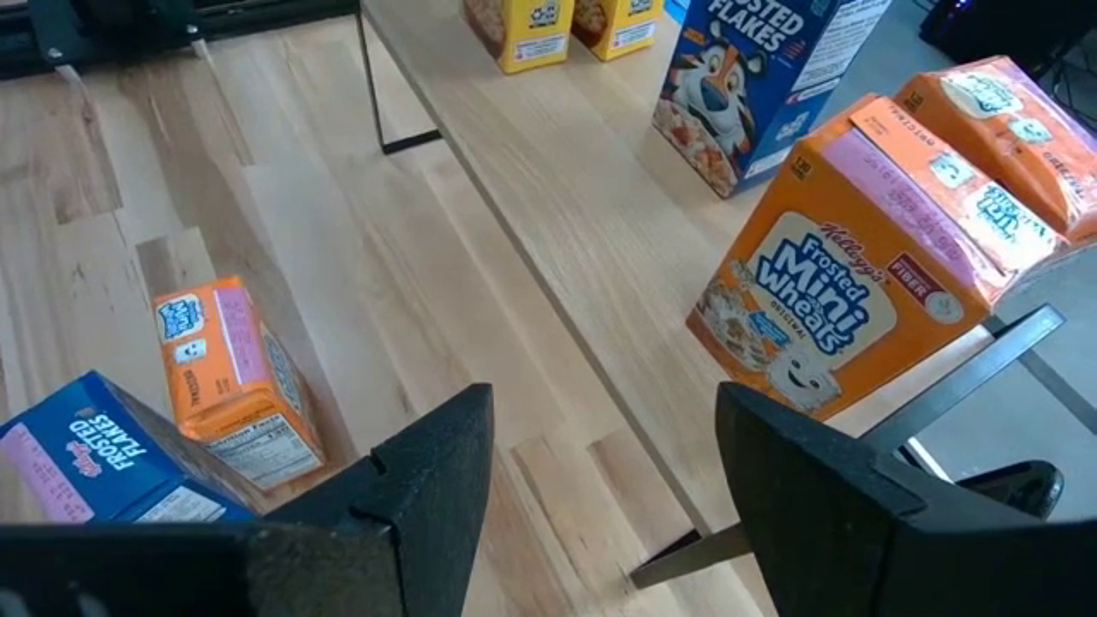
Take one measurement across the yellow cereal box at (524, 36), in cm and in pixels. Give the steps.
True span: about 5.7 cm
Opposite edges: (479, 36), (568, 36)
Span in the image = 568 - 479 = 89 px
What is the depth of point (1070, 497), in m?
1.33
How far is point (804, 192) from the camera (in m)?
0.17
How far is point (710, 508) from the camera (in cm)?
22.6
